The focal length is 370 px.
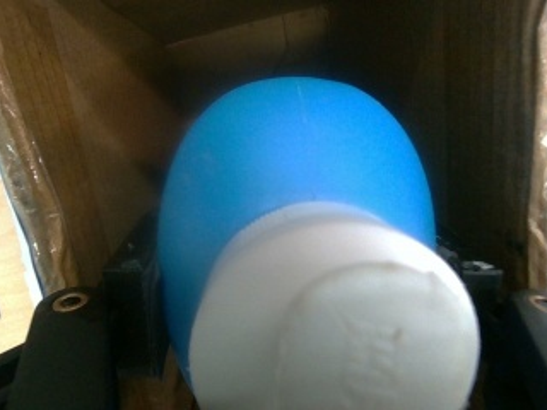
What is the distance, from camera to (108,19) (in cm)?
12.0

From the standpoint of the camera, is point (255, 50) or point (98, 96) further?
point (255, 50)

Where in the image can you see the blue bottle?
(294, 197)

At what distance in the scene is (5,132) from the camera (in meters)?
0.06

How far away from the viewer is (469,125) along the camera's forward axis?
0.09 m

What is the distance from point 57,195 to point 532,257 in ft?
0.29

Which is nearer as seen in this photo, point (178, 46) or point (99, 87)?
point (99, 87)

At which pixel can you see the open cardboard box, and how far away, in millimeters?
(482,128), 82 millimeters

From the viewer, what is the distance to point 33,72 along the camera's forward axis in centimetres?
7.2

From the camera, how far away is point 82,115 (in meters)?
0.09

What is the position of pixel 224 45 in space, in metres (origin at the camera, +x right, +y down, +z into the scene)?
(-0.028, -0.092, 0.211)

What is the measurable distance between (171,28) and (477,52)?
0.468ft

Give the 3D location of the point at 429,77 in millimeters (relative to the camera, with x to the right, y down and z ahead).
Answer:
(42, -34, 102)

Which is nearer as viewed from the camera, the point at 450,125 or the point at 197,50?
the point at 450,125

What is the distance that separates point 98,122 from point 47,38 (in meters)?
0.02

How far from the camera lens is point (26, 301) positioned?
26.4cm

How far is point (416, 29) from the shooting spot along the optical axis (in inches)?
4.18

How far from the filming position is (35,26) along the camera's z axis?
0.247 ft

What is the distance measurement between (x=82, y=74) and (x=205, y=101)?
125 millimetres
